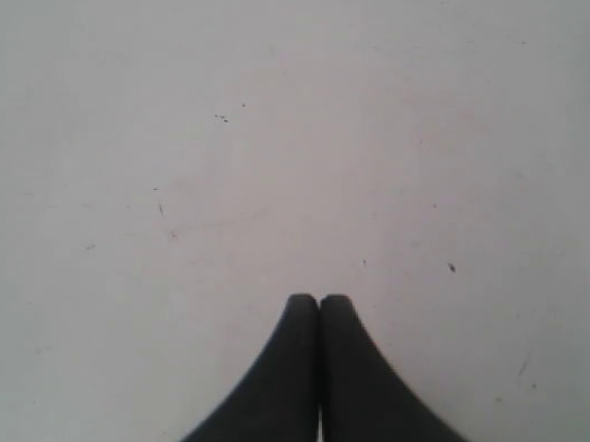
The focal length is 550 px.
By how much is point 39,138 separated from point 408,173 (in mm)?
184

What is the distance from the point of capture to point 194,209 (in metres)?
0.258

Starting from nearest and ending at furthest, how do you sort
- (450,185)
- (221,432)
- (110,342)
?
(221,432) → (110,342) → (450,185)

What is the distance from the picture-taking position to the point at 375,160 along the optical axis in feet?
0.947

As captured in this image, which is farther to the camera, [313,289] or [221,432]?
[313,289]

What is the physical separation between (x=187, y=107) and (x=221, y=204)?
2.66 inches

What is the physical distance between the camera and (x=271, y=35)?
0.344m

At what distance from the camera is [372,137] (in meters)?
0.299

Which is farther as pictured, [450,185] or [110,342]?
[450,185]

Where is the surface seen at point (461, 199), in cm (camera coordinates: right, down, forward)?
(8.4, -1.1, 27.7)

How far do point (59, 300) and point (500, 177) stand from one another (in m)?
0.216

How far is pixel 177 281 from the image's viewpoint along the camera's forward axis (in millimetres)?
236

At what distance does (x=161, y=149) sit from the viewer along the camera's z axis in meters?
0.277

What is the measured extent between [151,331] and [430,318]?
11.3 cm

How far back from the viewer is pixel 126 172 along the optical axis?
266 millimetres

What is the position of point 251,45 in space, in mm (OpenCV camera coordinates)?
(-27, -108, 335)

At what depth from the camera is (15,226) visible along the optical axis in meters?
0.245

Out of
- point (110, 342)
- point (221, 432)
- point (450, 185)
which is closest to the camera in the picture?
point (221, 432)

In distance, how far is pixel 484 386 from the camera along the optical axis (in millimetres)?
218

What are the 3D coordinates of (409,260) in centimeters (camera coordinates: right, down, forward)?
(5.2, 1.8, 25.1)

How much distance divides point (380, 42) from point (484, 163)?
0.112 metres

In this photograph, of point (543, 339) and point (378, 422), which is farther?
point (543, 339)

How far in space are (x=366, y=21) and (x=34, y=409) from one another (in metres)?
0.290
